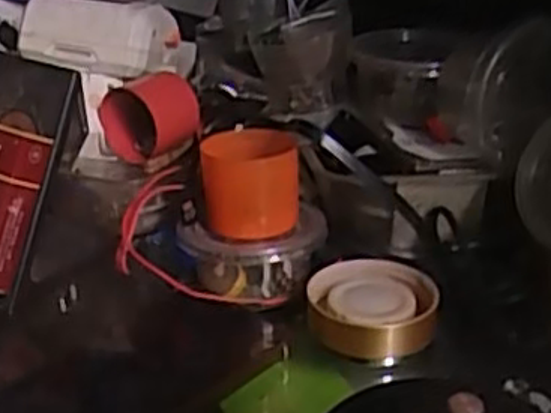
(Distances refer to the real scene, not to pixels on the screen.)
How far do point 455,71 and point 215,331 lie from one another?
19.4 cm

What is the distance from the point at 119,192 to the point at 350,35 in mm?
177

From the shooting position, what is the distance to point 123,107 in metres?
0.54

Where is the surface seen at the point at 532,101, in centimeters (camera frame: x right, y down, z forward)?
(14.0, -5.8, 54.6)

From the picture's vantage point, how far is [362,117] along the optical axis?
56.8 centimetres

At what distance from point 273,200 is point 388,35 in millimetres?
160

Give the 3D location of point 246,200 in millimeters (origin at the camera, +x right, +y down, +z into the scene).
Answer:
(-16, -3, 499)

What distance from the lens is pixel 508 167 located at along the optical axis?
52.2 centimetres

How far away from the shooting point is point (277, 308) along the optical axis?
512 millimetres

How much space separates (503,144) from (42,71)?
0.26 meters

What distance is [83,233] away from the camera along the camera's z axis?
565 millimetres

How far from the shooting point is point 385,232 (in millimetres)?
551

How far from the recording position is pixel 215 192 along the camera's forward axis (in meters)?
0.50

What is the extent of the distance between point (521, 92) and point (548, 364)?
5.92 inches

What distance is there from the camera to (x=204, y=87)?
57.1 centimetres

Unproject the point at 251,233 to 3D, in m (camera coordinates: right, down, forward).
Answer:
(-0.014, 0.015, 0.511)

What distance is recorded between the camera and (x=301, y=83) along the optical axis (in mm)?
585

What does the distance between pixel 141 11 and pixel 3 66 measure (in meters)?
0.09
